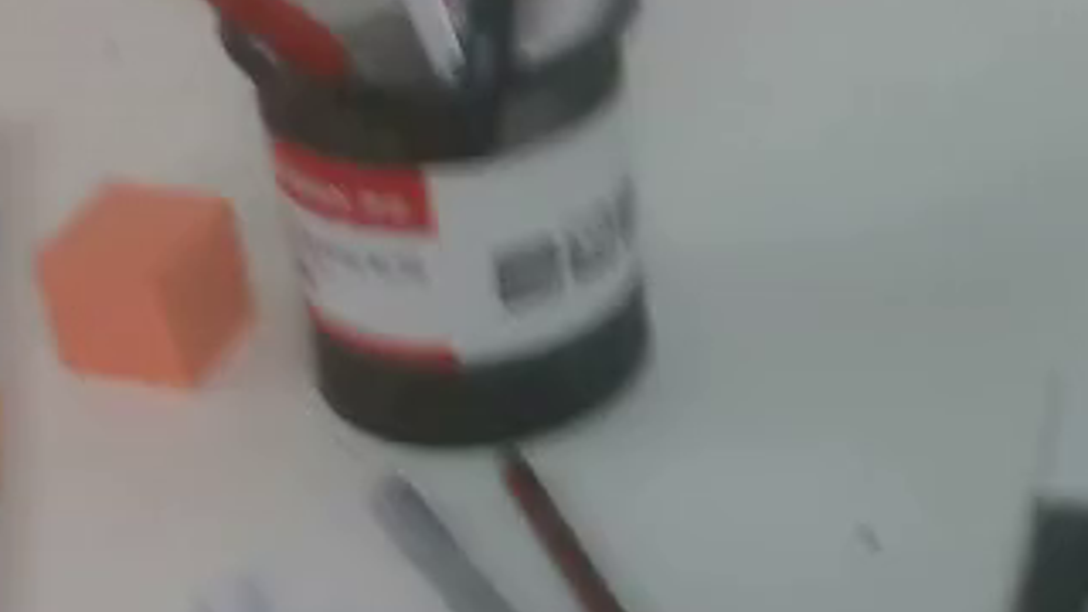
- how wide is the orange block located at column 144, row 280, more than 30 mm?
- yes
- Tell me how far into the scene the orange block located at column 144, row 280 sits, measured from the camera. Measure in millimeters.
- 492 mm
